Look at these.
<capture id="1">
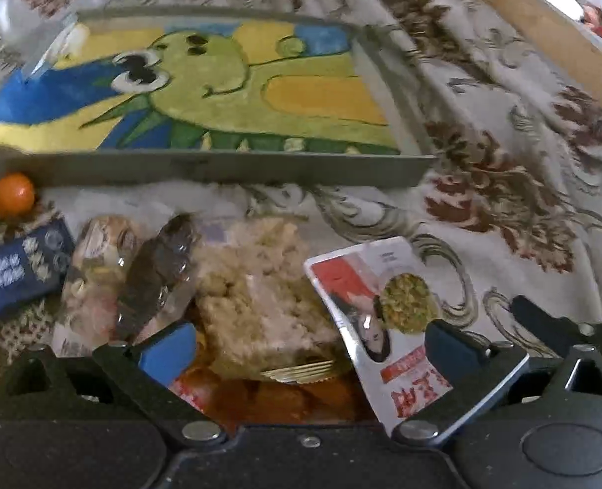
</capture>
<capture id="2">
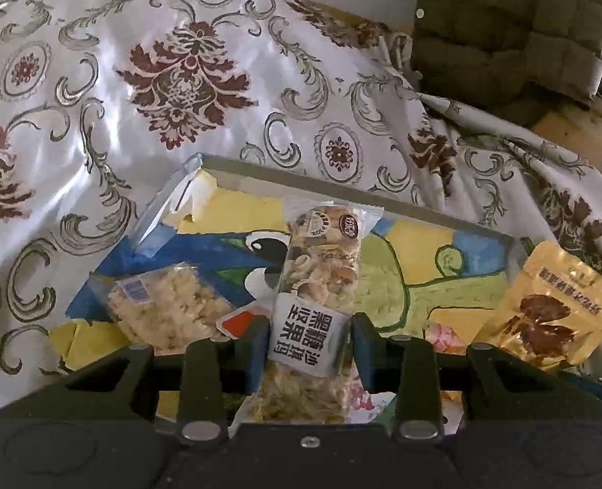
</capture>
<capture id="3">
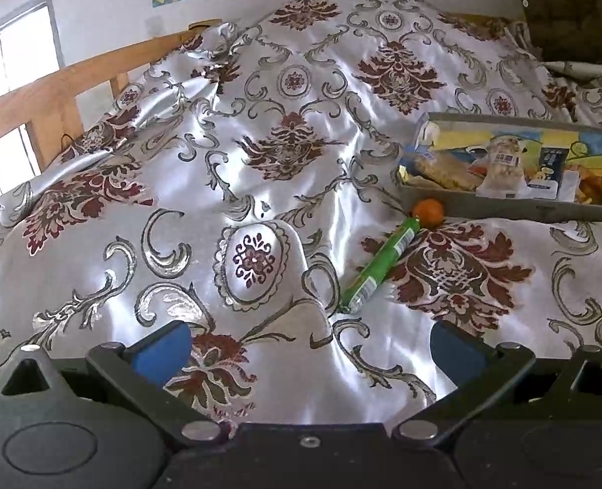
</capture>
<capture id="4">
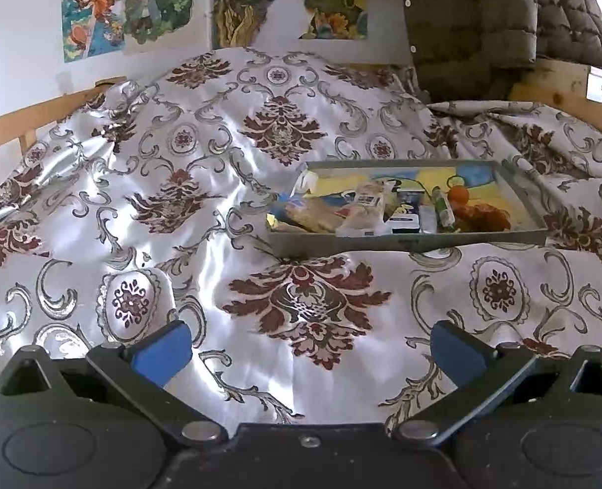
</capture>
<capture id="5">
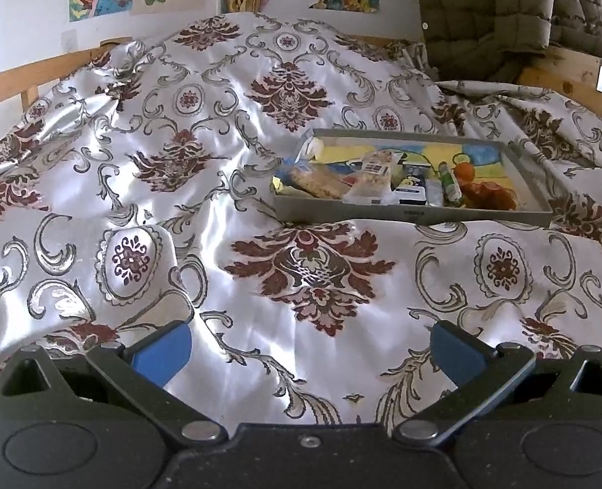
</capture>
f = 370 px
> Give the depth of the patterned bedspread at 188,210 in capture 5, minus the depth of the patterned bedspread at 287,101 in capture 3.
-7.6 inches.
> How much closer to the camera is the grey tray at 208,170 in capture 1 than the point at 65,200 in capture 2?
1.6 inches.
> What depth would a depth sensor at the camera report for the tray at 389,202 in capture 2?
14.3 inches.
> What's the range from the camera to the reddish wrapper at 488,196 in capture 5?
16.6 inches.
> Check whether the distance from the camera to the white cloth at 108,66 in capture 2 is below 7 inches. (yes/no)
No.
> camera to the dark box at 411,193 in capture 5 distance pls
17.0 inches.
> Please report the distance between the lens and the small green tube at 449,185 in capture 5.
17.2 inches.
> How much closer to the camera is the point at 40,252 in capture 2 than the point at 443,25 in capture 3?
17.5 inches.
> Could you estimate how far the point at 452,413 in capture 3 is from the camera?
2.5 inches.
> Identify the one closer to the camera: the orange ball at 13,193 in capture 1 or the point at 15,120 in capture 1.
The orange ball at 13,193 in capture 1.
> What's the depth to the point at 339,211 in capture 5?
17.2 inches.
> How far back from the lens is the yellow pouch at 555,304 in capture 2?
6.1 inches.
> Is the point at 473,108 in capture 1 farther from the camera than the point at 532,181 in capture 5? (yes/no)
No.
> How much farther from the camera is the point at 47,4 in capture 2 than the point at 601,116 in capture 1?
2.1 inches.
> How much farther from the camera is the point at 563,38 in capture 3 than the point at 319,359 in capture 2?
19.4 inches.
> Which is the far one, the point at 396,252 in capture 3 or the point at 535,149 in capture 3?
The point at 535,149 in capture 3.
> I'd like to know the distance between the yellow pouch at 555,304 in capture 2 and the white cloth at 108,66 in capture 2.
18.1 inches.
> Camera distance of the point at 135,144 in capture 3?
19.1 inches.
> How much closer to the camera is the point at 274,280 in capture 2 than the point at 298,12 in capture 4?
30.7 inches.
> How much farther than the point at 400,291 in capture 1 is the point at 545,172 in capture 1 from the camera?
2.6 inches.
